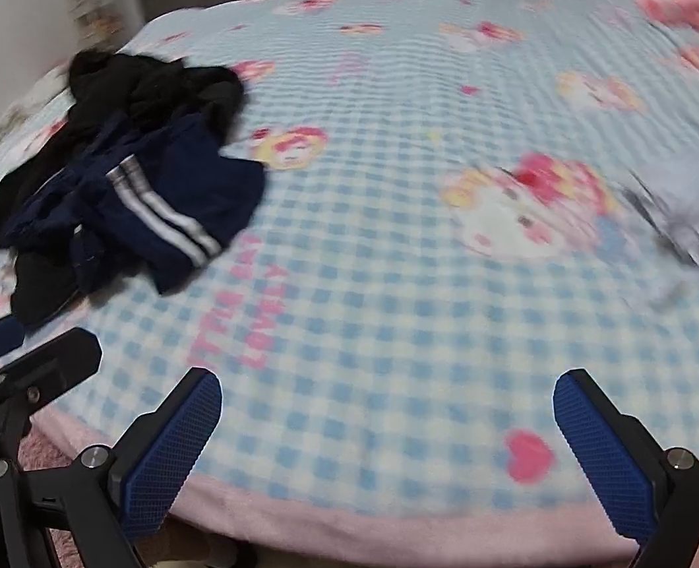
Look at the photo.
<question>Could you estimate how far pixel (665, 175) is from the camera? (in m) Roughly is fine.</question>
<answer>About 0.34m from the camera.</answer>
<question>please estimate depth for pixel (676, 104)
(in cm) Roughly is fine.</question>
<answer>Estimated at 44cm.</answer>
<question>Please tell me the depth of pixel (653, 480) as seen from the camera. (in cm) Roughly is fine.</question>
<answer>I'd estimate 6cm.</answer>
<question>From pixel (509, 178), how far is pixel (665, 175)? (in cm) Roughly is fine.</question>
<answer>It comes to 19cm.</answer>
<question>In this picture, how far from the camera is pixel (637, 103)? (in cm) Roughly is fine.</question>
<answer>It's about 48cm away.</answer>
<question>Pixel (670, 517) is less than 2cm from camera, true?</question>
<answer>no</answer>
